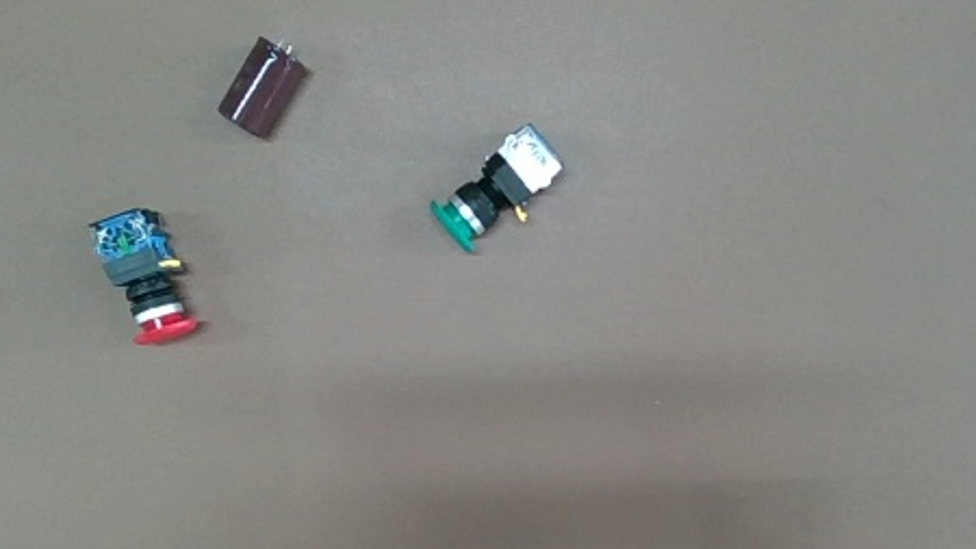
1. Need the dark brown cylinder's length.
about 53 millimeters
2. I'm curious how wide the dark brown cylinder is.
about 31 millimeters
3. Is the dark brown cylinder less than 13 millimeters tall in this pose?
no
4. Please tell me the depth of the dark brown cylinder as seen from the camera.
about 489 millimeters
